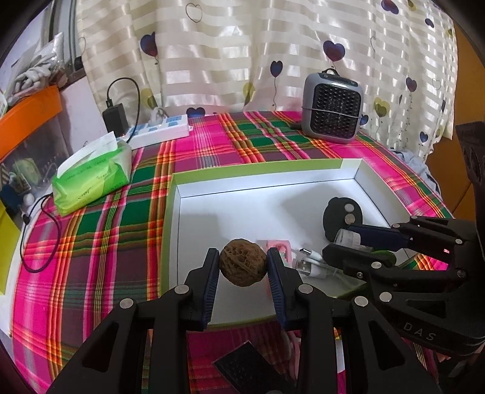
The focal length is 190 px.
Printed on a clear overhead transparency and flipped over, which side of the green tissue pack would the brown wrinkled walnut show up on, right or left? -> Left
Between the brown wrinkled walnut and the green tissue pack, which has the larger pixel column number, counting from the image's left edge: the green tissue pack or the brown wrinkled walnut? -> The brown wrinkled walnut
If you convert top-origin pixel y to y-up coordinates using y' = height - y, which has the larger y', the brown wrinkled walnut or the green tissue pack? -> The green tissue pack
